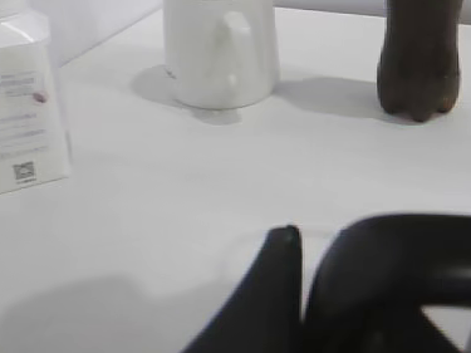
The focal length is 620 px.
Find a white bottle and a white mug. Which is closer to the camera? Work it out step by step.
White bottle: pixel (4, 102), depth ≈ 35.9 cm
White mug: pixel (221, 38), depth ≈ 44.7 cm
Depths: 35.9 < 44.7
Closer to the camera: white bottle
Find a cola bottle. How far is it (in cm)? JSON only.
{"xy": [421, 16], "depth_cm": 42.8}
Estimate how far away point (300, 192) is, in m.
0.379
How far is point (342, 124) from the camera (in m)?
0.456
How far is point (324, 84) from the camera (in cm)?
51.8
